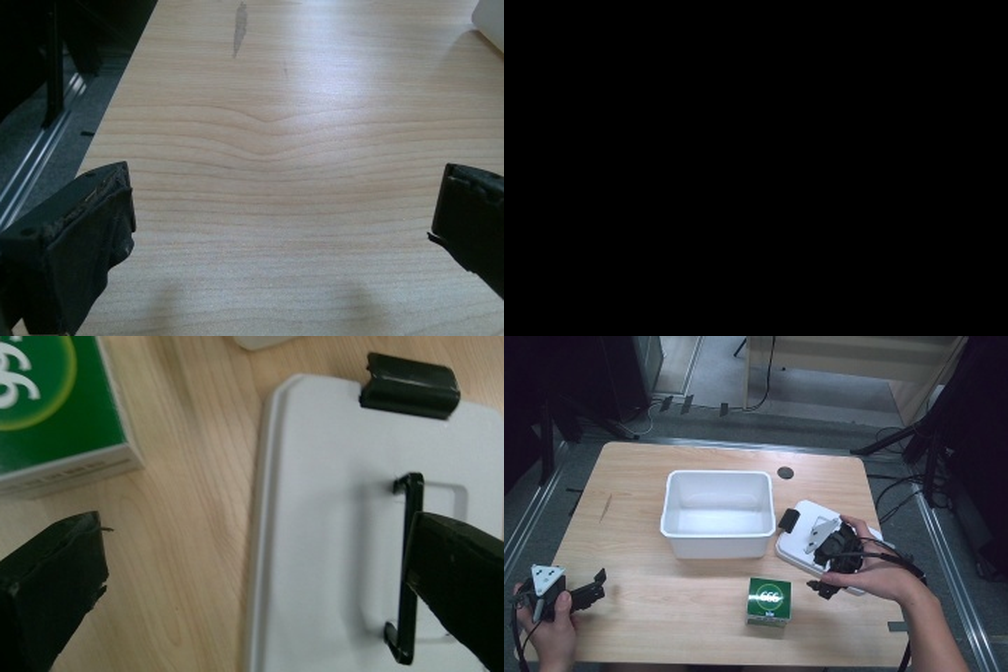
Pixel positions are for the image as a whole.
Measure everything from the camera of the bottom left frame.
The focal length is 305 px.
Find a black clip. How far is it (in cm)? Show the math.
Location: (410, 384)
Edge pixels: (407, 413), (416, 361)
Size in the image = √((416 - 407)² + (413 - 361)²) = 53 px
True size ≈ 3.4 cm
Distance = focal length · true size / size in the image = 305 · 3.4 / 53 = 19.6 cm
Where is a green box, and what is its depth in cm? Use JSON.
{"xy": [17, 405], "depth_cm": 11.6}
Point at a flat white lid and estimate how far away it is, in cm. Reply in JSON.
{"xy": [381, 546], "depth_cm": 20.1}
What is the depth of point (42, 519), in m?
0.186
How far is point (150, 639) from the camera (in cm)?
19.7
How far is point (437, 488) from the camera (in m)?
0.212
